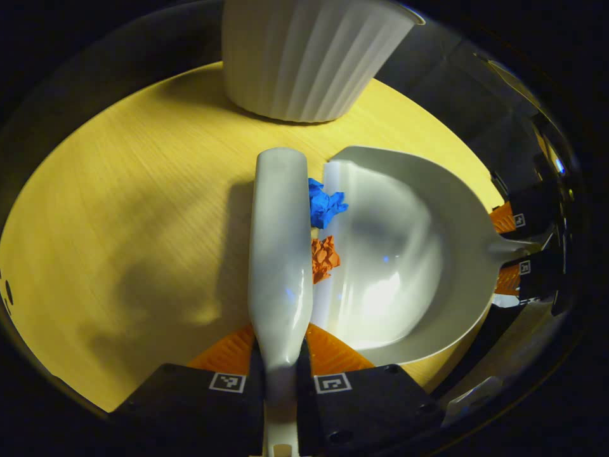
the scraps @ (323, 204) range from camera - 165 millimetres.
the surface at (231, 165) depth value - 182 millimetres.
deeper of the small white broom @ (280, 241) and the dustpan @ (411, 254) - The dustpan.
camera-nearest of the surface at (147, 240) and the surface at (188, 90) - The surface at (147, 240).
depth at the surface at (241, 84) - 158 millimetres.
